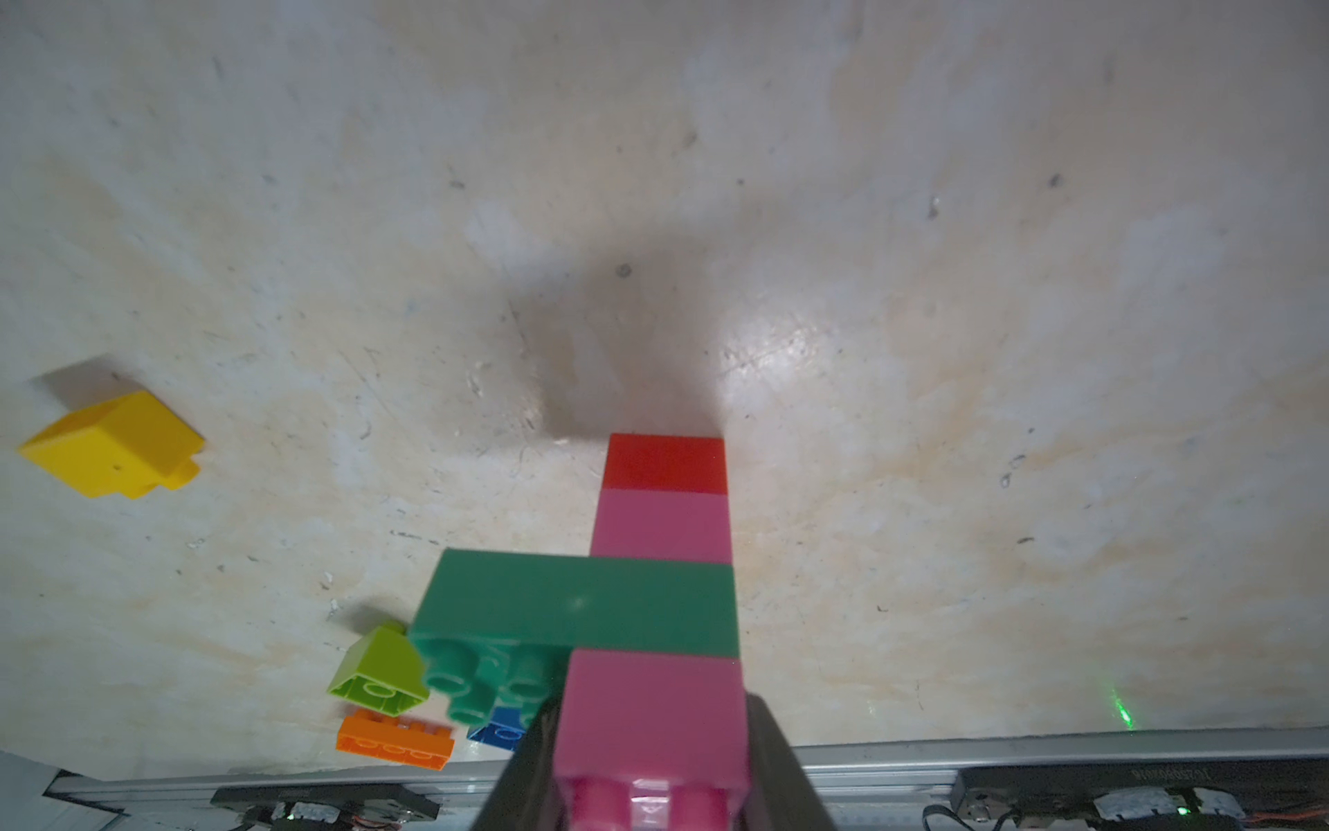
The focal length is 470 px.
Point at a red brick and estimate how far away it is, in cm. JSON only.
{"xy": [666, 463], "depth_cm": 12.3}
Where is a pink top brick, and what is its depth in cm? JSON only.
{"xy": [649, 709], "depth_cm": 7.3}
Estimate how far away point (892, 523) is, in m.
0.163
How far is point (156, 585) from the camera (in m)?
0.184
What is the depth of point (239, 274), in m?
0.105
